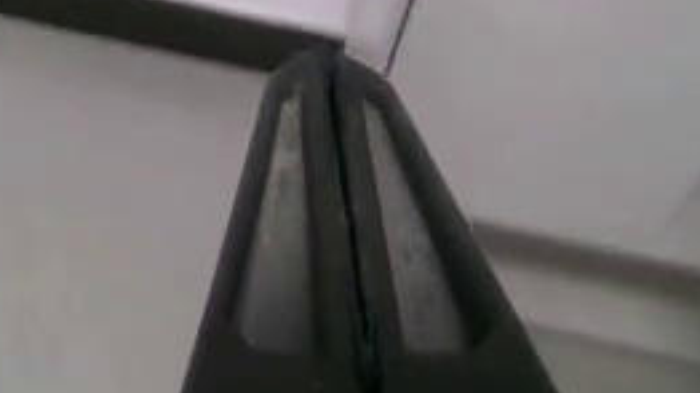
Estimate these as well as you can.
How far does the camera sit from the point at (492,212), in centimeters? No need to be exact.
62 centimeters.
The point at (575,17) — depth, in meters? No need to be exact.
0.50 meters.
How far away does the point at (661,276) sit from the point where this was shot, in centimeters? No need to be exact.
78 centimeters.
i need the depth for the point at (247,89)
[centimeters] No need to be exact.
81 centimeters.
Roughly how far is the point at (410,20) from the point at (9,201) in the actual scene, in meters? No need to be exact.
0.38 meters.
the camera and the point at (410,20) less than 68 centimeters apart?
Yes.
